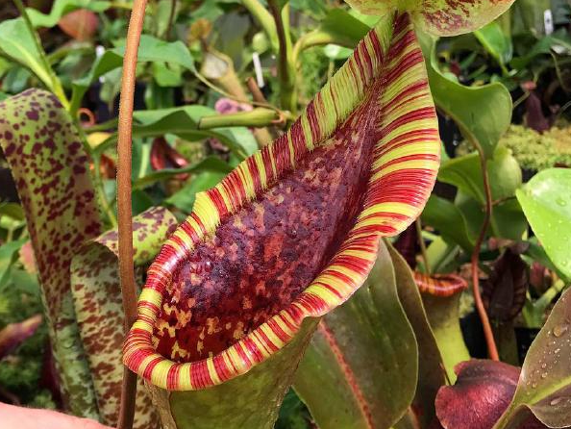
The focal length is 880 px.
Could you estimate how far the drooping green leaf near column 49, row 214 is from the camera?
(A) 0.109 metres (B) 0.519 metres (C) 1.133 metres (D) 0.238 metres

B

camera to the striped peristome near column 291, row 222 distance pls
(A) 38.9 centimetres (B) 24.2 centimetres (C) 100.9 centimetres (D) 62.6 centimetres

A

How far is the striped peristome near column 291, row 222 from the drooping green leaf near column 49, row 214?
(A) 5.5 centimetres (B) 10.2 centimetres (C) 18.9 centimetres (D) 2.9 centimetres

C

